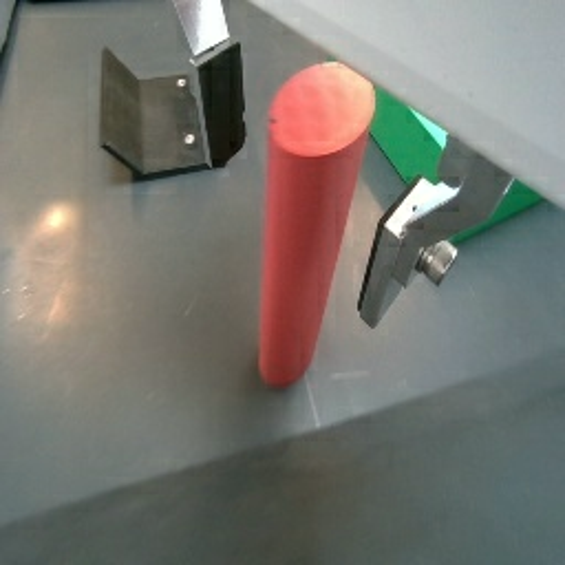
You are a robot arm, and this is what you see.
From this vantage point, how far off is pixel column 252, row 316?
26.4 centimeters
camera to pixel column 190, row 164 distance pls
32.6 centimeters
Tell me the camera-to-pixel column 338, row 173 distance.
12.5 centimeters
